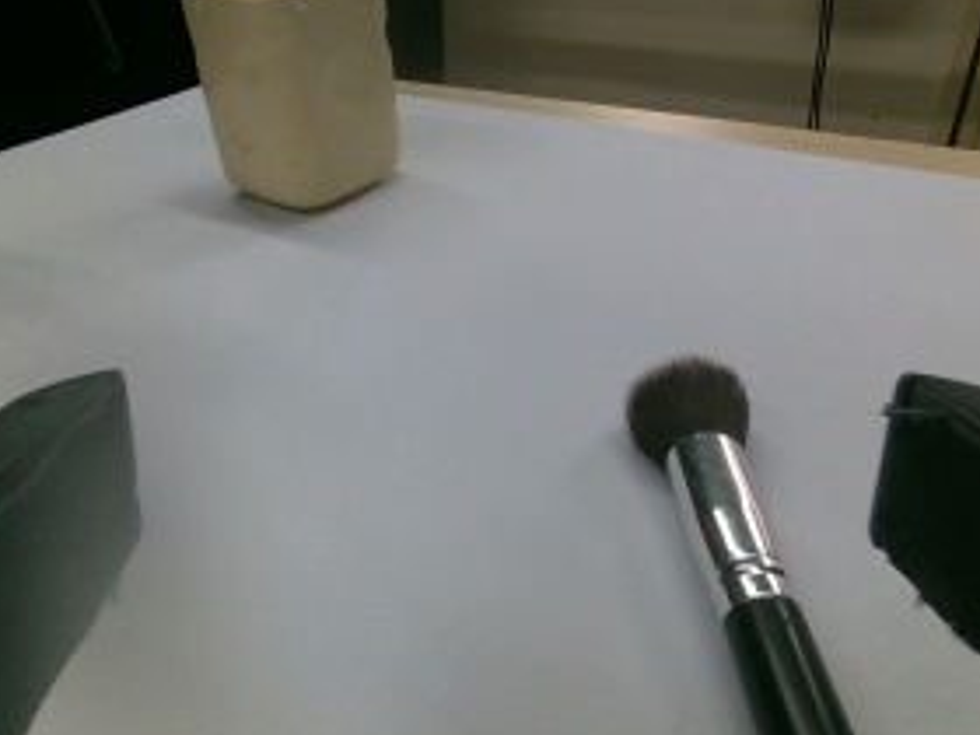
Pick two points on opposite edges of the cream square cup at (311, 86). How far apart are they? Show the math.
Actual span ~ 9.6 cm
Edges: (209, 103), (392, 73)
Span in pixels = sqrt((392 - 209)**2 + (103 - 73)**2) = 185 px
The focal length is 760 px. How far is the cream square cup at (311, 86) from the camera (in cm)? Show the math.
Distance = focal length * actual span / span in pixels = 760 * 9.6 / 185 = 39.4 cm
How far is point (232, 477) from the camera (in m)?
0.23
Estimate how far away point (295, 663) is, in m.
0.18
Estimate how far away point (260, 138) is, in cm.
38.3
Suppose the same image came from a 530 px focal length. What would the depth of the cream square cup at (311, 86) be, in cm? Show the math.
Distance = focal length * actual span / span in pixels = 530 * 9.6 / 185 = 27.5 cm
